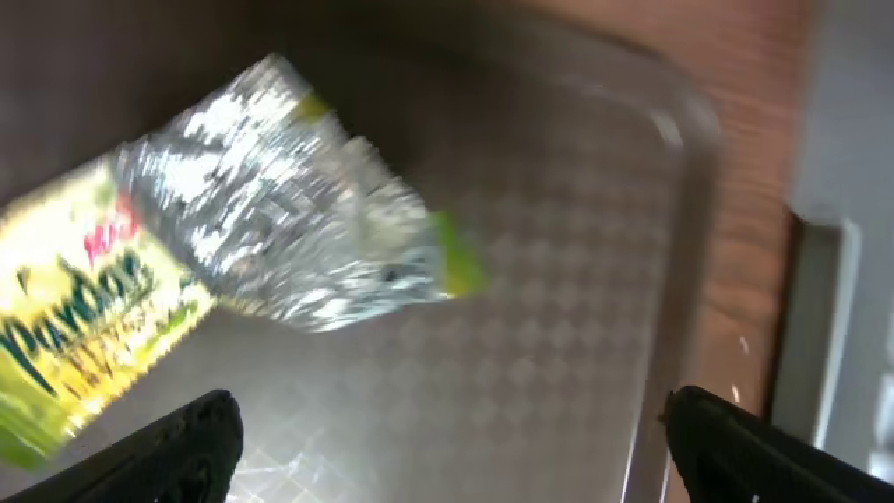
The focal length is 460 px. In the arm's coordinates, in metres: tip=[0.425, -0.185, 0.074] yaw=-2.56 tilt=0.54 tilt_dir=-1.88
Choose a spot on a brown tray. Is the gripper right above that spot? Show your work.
Brown tray: pixel (479, 398)
Spot straight below the gripper: (356, 317)
Offset right in the picture ≈ 0.052 m
Offset up in the picture ≈ -0.041 m
Picture right, in the arm's axes = (cos(yaw), sin(yaw)) = (cos(-2.56), sin(-2.56)) = (-0.836, -0.549)
Picture up, in the arm's axes = (-sin(yaw), cos(yaw)) = (0.549, -0.836)
Move = offset right * picture right + offset up * picture up = 0.052 * (-0.836, -0.549) + (-0.041) * (0.549, -0.836) = (-0.066, 0.006) m
Goal = tip + move = (0.425, -0.185) + (-0.066, 0.006) = (0.359, -0.179) m
Length of the move = sqrt((-0.066)^2 + 0.006^2) = 0.066 m
Lined up (within 0.02 m)? 0.066 >= 0.02, so no
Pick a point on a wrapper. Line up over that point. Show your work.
Wrapper: pixel (104, 301)
Spot straight below the gripper: (356, 317)
Offset right in the picture ≈ -0.074 m
Offset up in the picture ≈ 0.015 m
Picture right, in the arm's axes = (cos(yaw), sin(yaw)) = (cos(-2.56), sin(-2.56)) = (-0.836, -0.549)
Picture up, in the arm's axes = (-sin(yaw), cos(yaw)) = (0.549, -0.836)
Move = offset right * picture right + offset up * picture up = -0.074 * (-0.836, -0.549) + 0.015 * (0.549, -0.836) = (0.070, 0.028) m
Goal = tip + move = (0.425, -0.185) + (0.070, 0.028) = (0.495, -0.157) m
Length of the move = sqrt(0.070^2 + 0.028^2) = 0.075 m
Lined up to begin with (within 0.02 m)? 0.075 >= 0.02, so no
